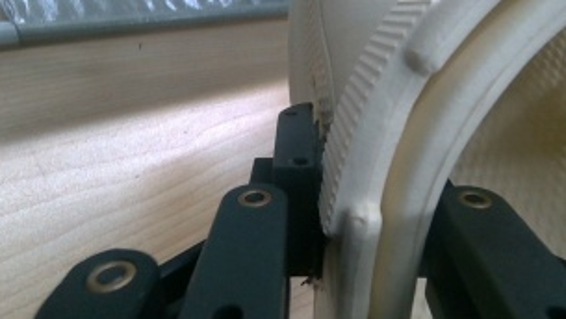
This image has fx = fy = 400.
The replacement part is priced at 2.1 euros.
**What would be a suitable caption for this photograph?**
Gripper holding a cream-coloured textured object

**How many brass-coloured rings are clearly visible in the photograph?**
Three rings

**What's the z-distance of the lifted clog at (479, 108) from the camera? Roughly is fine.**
The z-distance from the camera to the lifted clog at (479, 108) is 7 cm.

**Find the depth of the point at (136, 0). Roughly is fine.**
Looking through the camera, the point at (136, 0) is about 26 cm away.

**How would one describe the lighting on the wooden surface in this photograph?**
The lighting is uneven, with a bright area on the wood and a darker shadow across it.

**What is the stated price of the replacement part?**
The stated price of the replacement part is 2.1 euros.

